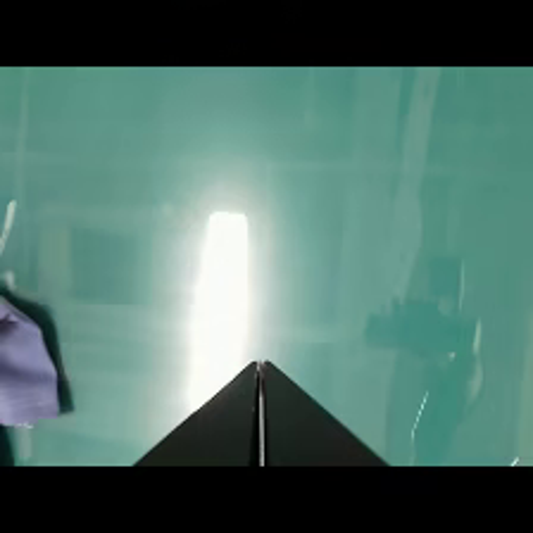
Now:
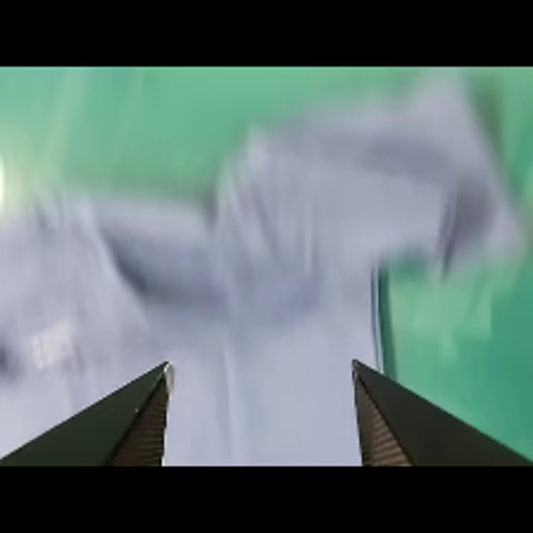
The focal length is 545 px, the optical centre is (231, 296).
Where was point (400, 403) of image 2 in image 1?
on the gripper
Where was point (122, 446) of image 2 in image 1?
on the gripper
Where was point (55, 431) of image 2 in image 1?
on the gripper
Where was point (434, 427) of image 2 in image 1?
on the gripper
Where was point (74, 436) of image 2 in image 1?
on the gripper
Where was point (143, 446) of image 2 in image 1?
on the gripper
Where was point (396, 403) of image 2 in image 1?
on the gripper
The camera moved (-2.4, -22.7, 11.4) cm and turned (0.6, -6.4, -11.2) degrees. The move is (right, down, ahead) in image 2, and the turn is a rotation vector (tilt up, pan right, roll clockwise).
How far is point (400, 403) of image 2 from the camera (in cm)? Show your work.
Match in image 1: it moves with the camera, so can't triangulate
Estimated depth ≈ 13.8 cm
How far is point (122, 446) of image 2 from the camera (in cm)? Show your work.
Match in image 1: it moves with the camera, so can't triangulate
Estimated depth ≈ 12.4 cm
